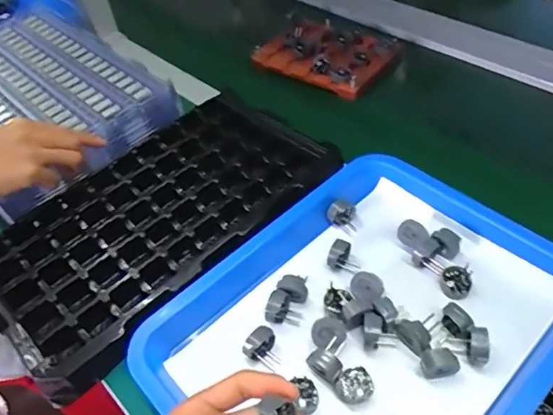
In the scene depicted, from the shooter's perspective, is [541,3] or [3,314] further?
[541,3]

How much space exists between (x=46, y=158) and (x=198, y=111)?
0.20m

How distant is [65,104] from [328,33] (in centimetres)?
46.9

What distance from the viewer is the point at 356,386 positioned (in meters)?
0.37

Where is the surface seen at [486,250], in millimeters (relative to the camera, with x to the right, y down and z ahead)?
(202, 41, 453)

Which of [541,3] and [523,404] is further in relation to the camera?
[541,3]

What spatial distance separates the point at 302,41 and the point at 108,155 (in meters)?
0.38

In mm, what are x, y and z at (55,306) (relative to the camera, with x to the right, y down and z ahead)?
(-200, 90, 440)

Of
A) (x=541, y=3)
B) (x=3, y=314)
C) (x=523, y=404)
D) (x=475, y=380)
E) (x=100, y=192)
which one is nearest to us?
(x=523, y=404)

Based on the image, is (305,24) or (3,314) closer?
(3,314)

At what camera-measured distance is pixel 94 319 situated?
1.442 ft

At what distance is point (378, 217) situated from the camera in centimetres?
49.5

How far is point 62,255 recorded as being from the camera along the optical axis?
475 millimetres

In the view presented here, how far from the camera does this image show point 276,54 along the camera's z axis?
0.74 m

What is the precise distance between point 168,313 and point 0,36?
21.13 inches

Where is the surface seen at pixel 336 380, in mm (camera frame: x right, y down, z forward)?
(47, 135, 372)

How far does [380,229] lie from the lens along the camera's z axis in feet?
1.59

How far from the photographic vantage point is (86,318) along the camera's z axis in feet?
1.42

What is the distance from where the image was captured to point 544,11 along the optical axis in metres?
0.91

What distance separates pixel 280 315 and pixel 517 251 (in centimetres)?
22.3

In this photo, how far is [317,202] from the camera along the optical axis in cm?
48.6

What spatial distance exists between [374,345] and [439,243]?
0.12m

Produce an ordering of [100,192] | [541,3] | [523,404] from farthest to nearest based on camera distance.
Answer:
[541,3], [100,192], [523,404]
